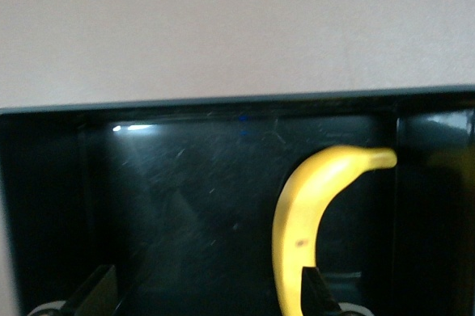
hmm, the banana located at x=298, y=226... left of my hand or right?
Right.
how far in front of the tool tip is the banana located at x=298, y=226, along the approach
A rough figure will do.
0.10 m.
